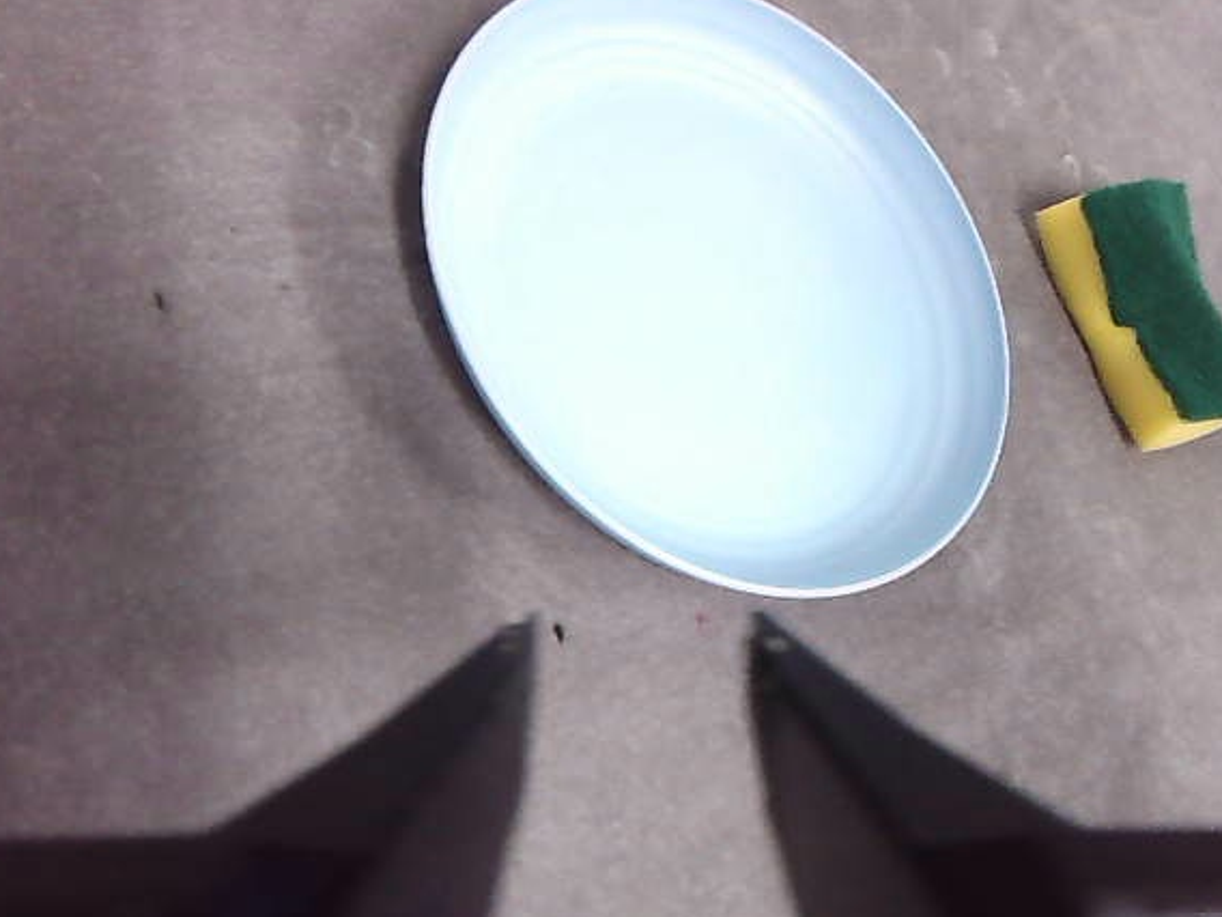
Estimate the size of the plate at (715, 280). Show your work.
Real size ≈ 20.1 cm
Edge pixels: (471, 41), (958, 528)
Apparent size = √((958 − 471)² + (528 − 41)²) = 689 px
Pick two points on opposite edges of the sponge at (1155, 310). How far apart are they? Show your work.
Real size ≈ 10.5 cm
Edge pixels: (1095, 192), (1216, 429)
Apparent size = √((1216 − 1095)² + (429 − 192)²) = 266 px
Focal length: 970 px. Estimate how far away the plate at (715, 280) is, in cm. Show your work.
Depth = focal length × real size ÷ apparent size = 970 × 20.1 ÷ 689 = 28.3 cm
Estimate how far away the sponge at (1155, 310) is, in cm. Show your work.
Depth = focal length × real size ÷ apparent size = 970 × 10.5 ÷ 266 = 38.3 cm
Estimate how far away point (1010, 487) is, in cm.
35.1
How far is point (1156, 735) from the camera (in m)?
0.346
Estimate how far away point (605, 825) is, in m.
0.242
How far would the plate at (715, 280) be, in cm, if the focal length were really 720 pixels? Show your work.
Depth = focal length × real size ÷ apparent size = 720 × 20.1 ÷ 689 = 21.0 cm
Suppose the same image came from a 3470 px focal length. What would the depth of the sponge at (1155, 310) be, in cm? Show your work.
Depth = focal length × real size ÷ apparent size = 3470 × 10.5 ÷ 266 = 137.0 cm
